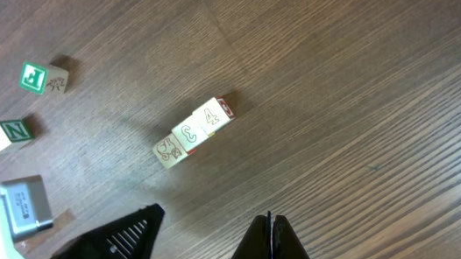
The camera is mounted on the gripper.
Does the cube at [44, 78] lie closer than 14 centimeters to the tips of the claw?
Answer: nope
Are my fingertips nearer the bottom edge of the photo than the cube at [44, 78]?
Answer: yep
